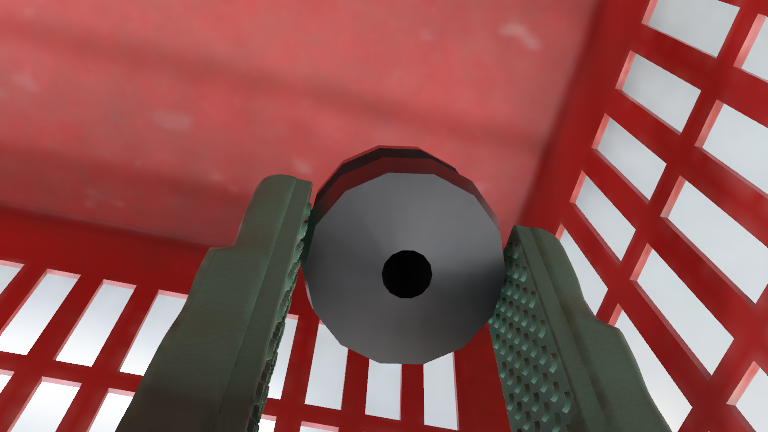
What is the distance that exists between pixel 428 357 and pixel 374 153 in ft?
0.167

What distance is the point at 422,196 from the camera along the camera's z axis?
120mm

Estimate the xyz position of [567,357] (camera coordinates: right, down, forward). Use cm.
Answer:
(2.8, 2.2, 9.6)

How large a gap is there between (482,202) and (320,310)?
0.039 m

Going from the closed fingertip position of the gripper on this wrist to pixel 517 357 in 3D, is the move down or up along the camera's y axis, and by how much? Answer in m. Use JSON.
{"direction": "down", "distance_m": 0.024}

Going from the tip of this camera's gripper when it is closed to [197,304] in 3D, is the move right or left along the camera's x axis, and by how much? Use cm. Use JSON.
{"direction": "left", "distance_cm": 3.0}

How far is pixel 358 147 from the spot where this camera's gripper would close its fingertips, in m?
0.139

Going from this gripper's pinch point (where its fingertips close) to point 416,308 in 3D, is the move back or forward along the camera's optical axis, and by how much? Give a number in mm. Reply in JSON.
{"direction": "back", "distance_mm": 23}

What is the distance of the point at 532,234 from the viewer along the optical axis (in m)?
0.130

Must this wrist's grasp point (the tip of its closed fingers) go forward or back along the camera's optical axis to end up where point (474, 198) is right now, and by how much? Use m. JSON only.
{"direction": "back", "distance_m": 0.025}

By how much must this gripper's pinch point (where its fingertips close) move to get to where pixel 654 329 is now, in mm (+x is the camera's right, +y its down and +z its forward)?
(78, 33, 43)

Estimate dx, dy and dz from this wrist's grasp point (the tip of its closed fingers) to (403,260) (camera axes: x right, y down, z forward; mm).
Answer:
(0, 9, 3)

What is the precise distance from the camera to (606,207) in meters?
0.297

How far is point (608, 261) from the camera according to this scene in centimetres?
21.9

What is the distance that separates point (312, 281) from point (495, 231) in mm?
37

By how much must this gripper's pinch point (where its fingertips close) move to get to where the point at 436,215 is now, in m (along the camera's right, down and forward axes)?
(0.006, -0.001, -0.025)

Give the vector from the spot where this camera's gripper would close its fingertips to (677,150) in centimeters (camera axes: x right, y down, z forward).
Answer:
(8.5, -2.1, 4.4)

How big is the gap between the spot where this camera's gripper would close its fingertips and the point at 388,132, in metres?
0.136

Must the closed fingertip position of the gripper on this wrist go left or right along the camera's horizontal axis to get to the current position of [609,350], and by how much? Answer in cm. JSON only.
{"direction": "right", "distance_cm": 3.1}

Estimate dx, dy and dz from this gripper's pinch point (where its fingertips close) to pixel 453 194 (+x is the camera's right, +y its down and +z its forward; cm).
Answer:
(0.9, -0.5, -2.5)
